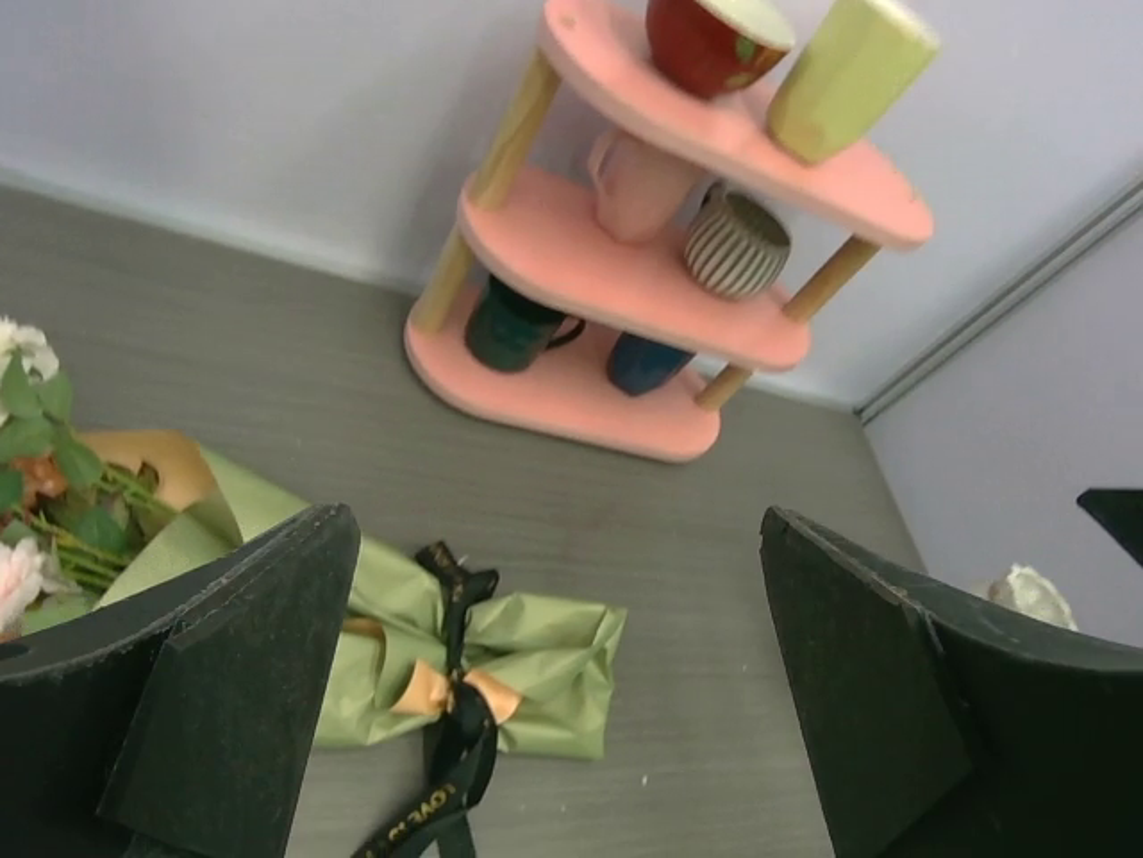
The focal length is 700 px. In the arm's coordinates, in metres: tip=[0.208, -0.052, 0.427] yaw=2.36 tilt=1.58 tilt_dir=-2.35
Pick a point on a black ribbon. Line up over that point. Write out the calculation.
Black ribbon: pixel (461, 740)
Going straight down, the gripper lands at: (264, 851)
Gap right in the image: about 0.107 m
Gap up in the image: about 0.068 m
Image right, in the arm's axes = (cos(yaw), sin(yaw)) = (cos(2.36), sin(2.36)) = (-0.710, 0.704)
Image up, in the arm's axes = (-sin(yaw), cos(yaw)) = (-0.704, -0.710)
Move = gap right * image right + gap up * image up = 0.107 * (-0.710, 0.704) + 0.068 * (-0.704, -0.710) = (-0.124, 0.027) m
Goal = tip + move = (0.208, -0.052) + (-0.124, 0.027) = (0.084, -0.025) m
Length of the move = sqrt((-0.124)^2 + 0.027^2) = 0.127 m
Lined up already (within 0.02 m)? 0.127 >= 0.02, so no
